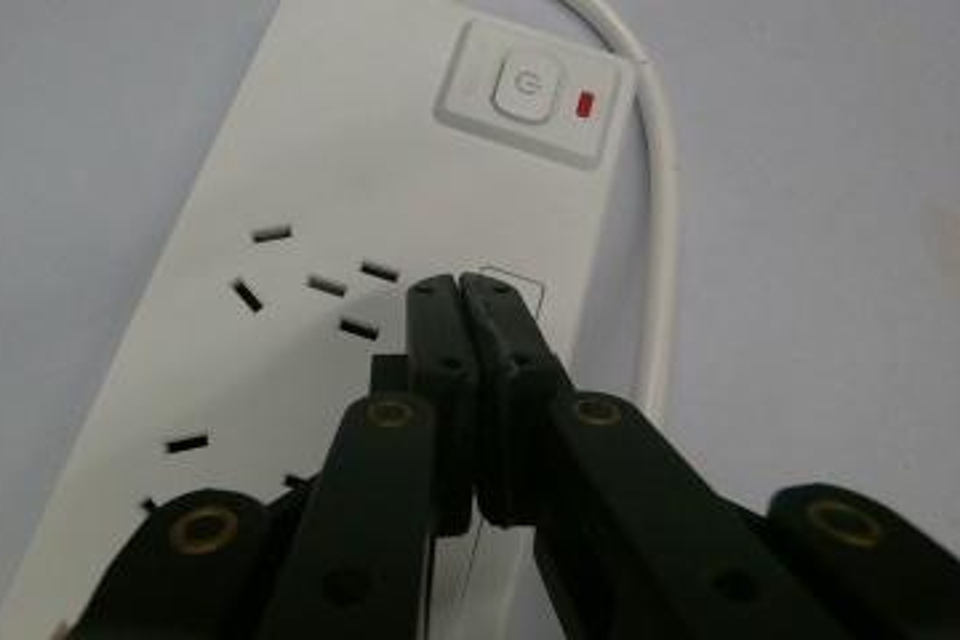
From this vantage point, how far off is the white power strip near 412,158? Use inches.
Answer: Estimated at 4.9 inches.
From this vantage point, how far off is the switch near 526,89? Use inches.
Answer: Estimated at 5.0 inches.
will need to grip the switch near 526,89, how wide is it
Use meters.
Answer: Close to 0.013 meters.
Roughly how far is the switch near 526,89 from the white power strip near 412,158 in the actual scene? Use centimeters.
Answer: Approximately 3.1 centimeters.
